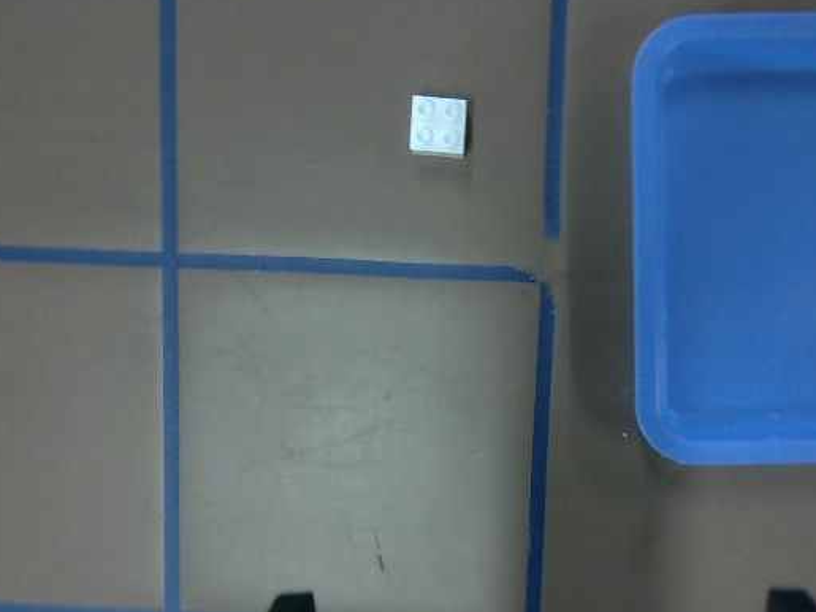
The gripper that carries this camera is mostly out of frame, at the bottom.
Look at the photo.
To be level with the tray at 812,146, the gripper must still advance 31.4cm.
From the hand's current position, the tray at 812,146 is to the right.
